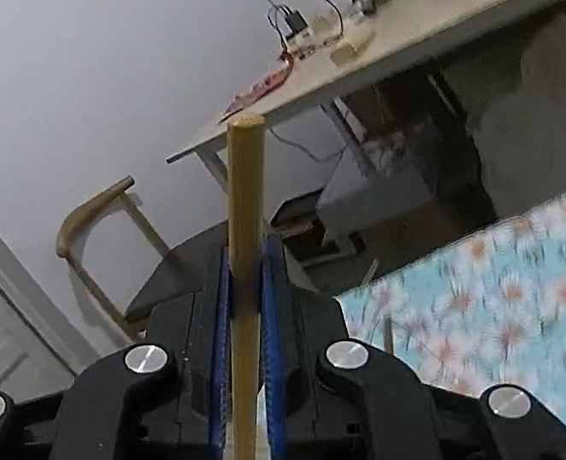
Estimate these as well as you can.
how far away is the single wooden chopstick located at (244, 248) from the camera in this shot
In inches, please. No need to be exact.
4 inches

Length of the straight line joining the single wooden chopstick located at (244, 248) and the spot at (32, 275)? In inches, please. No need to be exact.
60 inches

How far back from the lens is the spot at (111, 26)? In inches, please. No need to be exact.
69 inches

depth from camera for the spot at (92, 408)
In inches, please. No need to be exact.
3 inches

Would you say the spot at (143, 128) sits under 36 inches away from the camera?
No

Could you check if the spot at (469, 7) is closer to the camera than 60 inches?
Yes

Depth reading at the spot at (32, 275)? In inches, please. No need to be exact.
56 inches

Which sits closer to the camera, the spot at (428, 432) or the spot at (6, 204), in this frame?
The spot at (428, 432)

